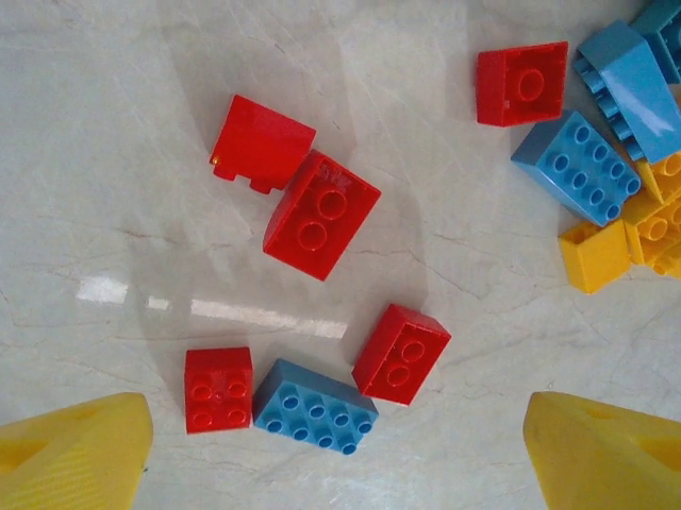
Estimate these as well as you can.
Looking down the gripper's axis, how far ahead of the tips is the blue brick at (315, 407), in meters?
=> 0.09 m forward.
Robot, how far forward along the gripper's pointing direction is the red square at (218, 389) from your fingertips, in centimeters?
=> Approximately 8 cm.
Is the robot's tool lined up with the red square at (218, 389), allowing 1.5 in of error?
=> no
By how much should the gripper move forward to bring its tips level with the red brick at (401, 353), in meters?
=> Around 0.11 m to go.
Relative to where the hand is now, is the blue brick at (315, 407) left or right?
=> Going by the photo, left.
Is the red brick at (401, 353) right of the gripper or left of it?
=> right
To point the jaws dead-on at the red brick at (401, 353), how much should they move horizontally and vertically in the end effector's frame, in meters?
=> You'd move 0.03 m right and 0.07 m down.
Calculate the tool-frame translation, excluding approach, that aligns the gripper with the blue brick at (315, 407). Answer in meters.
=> You'd move 0.01 m left and 0.09 m down.
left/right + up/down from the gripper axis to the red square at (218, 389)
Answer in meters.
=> Go 0.06 m left and 0.07 m down.
